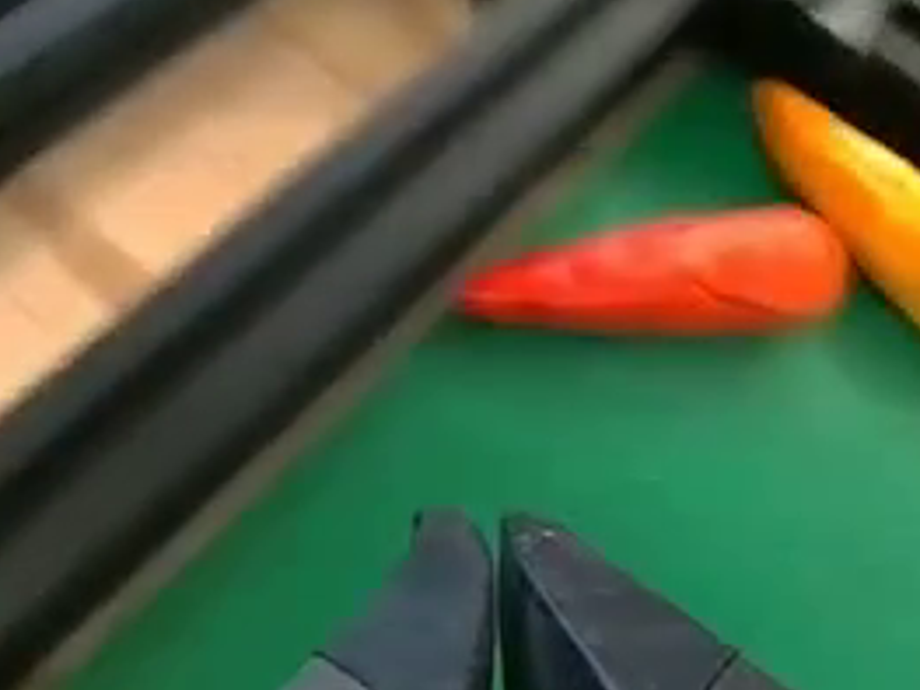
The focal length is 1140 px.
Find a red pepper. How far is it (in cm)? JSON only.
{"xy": [743, 267], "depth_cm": 15.8}
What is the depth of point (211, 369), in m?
0.133
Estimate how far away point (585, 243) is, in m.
0.159
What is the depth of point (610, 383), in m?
0.161
